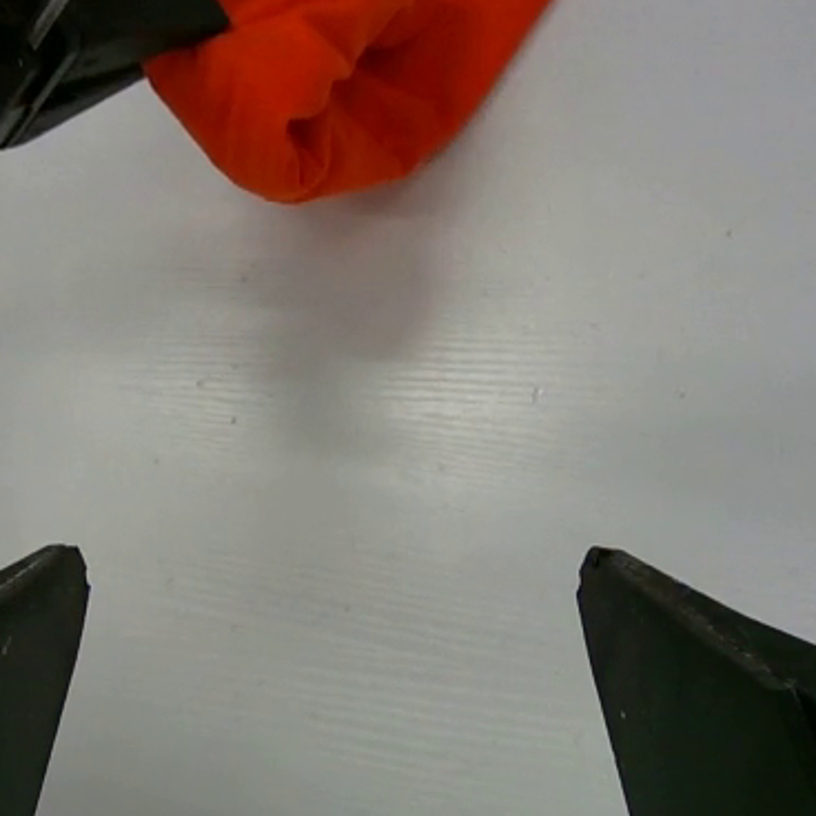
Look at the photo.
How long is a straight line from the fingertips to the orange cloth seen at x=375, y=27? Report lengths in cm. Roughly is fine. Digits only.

23

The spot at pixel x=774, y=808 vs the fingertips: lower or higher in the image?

lower

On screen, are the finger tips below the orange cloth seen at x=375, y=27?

yes

